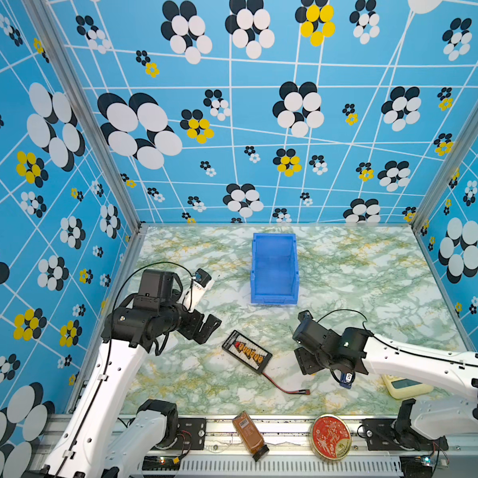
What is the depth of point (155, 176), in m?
1.09
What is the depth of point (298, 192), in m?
1.15
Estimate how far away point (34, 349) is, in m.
0.72
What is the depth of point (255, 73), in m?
0.83
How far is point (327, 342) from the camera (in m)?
0.63
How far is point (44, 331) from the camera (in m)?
0.76
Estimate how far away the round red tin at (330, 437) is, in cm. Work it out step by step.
Opposite edges: (308, 437), (352, 437)
True size: about 10.6 cm
Size in pixels = 352 - 308 = 44 px
Focal length: about 290 px
Depth = focal length * true size / size in pixels = 290 * 10.6 / 44 = 69.9 cm
